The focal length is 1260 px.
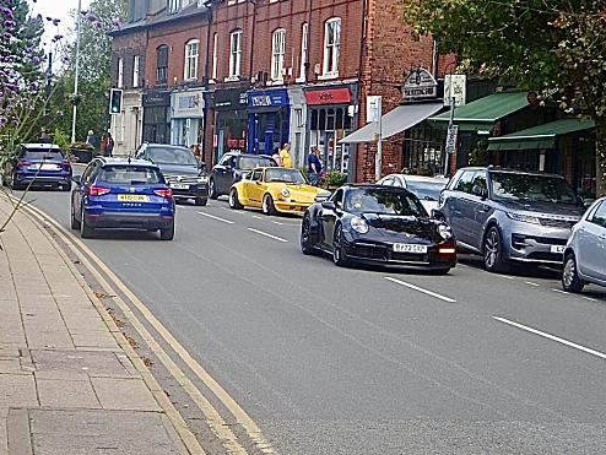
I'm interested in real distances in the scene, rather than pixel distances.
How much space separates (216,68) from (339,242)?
42573 mm

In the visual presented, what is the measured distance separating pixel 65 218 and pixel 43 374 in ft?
63.3

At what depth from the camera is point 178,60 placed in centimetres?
6717

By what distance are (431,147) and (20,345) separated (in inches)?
1341

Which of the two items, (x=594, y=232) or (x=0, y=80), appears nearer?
(x=0, y=80)

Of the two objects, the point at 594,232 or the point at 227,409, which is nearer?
the point at 227,409

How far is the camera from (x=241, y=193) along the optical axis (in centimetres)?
3687

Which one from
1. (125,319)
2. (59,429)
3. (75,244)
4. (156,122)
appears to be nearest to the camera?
(59,429)

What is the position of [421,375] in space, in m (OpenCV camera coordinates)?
(1.01, 1.27, 10.79)

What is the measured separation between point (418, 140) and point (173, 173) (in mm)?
11821

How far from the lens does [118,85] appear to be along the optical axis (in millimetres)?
77380

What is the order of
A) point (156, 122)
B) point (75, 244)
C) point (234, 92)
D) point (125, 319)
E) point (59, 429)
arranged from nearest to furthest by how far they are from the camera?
point (59, 429) < point (125, 319) < point (75, 244) < point (234, 92) < point (156, 122)

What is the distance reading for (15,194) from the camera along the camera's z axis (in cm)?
3606

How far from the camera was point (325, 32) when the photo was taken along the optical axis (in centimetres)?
5036

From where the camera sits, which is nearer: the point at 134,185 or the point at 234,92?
the point at 134,185

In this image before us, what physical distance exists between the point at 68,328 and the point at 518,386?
4.55 m

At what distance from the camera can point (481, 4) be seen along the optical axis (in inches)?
937

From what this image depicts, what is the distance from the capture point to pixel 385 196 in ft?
69.9

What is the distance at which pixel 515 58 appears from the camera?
81.0 feet

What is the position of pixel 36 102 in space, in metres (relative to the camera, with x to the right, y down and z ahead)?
(-1.91, -0.90, 9.04)

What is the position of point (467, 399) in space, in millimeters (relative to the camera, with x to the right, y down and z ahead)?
(1285, 1337, 9842)

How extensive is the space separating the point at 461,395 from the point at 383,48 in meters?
37.8

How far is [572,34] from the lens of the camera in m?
22.9
